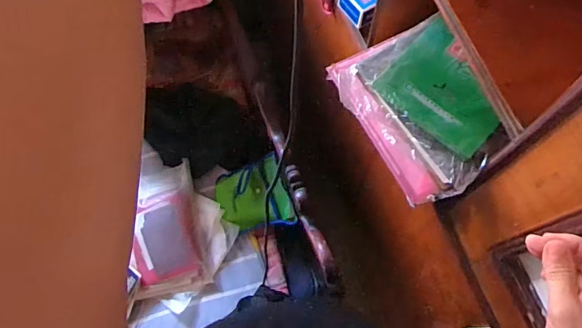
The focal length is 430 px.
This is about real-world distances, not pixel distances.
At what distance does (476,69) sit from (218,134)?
0.818 metres

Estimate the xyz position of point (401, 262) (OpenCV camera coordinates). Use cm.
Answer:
(22.7, 20.4, 87.6)

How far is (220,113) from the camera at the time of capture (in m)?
1.171

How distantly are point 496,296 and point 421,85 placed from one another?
0.975 ft

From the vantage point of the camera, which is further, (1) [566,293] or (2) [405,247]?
(2) [405,247]

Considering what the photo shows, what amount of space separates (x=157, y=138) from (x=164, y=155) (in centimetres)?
4.9

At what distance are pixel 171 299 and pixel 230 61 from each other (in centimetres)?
63.7

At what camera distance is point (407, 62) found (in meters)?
0.535

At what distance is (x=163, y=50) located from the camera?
106.6cm

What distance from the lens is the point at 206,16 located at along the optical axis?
1.105m

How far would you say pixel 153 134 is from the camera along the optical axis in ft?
3.591

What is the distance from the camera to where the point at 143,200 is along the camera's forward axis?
106.9cm

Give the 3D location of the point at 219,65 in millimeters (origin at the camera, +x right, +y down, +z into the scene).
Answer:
(-197, -270, 1166)

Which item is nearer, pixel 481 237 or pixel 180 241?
pixel 481 237

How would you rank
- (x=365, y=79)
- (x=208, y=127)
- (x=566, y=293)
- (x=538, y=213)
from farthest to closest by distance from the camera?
(x=208, y=127) → (x=365, y=79) → (x=538, y=213) → (x=566, y=293)

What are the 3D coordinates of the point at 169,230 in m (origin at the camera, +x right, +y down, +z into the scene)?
(-0.302, 0.167, 1.060)

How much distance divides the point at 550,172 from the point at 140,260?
89.8 cm

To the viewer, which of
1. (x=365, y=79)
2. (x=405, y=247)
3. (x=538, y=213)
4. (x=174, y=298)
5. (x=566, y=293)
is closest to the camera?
(x=566, y=293)

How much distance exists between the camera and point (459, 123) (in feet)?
1.652

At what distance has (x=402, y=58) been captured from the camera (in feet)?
1.763

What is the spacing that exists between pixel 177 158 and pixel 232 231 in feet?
0.818

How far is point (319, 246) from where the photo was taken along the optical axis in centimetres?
84.2

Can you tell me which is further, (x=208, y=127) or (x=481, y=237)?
(x=208, y=127)
